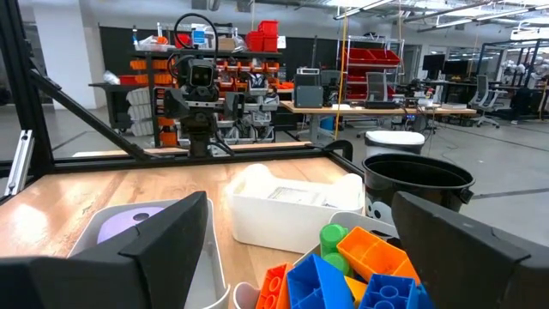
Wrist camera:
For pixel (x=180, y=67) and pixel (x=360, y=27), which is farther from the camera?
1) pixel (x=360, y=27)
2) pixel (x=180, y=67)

1)

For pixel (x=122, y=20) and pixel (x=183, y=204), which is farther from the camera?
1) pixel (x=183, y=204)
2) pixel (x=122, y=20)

2)

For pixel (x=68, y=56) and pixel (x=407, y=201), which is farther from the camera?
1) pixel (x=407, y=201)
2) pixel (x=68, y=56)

2)

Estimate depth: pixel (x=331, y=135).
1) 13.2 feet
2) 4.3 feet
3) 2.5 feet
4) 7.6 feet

1)

